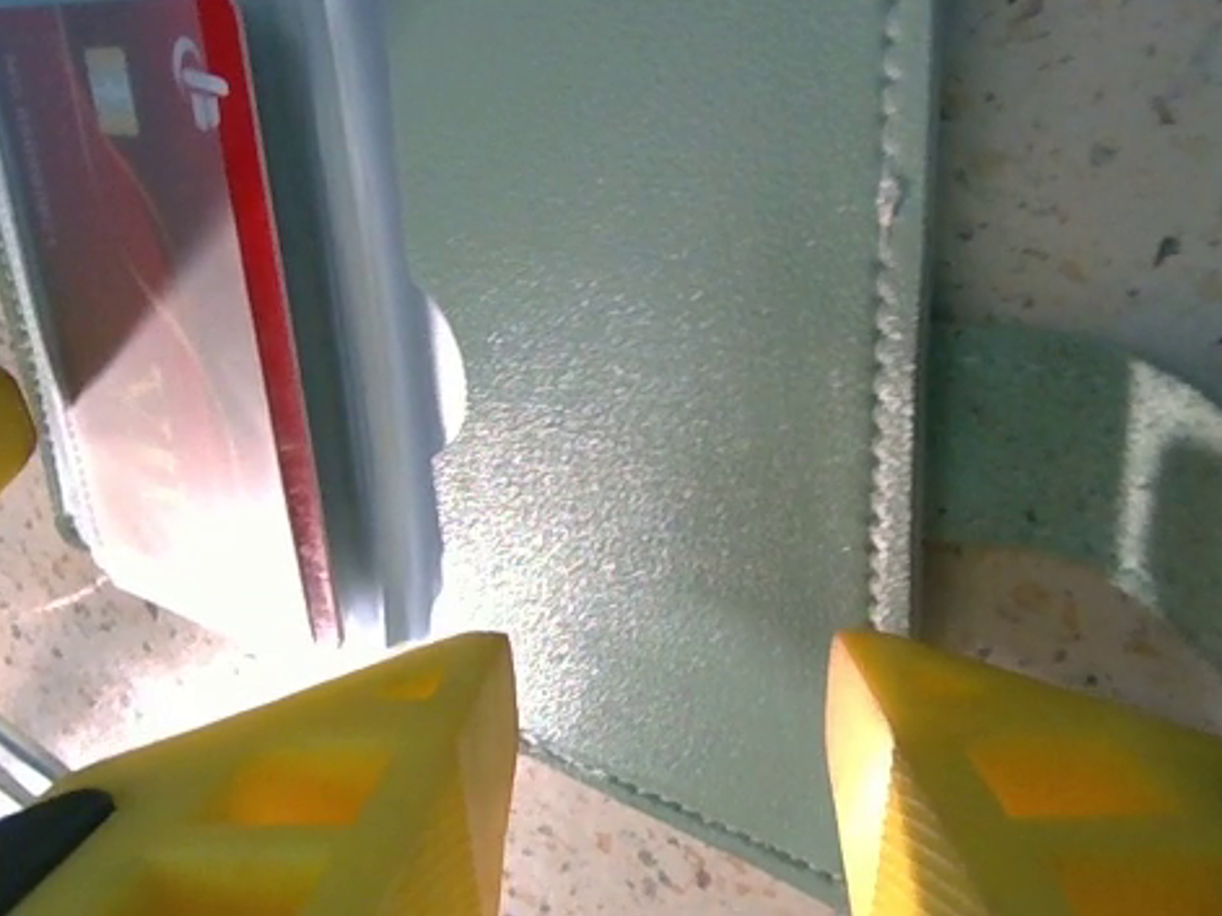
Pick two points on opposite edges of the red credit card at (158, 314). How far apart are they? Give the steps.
Physical size ≈ 8.8 cm
Opposite edges: (107, 1), (208, 613)
Apparent size = √((208 - 107)² + (613 - 1)²) = 620 px
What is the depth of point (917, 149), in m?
0.084
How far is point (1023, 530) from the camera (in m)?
0.094
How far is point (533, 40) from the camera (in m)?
0.100
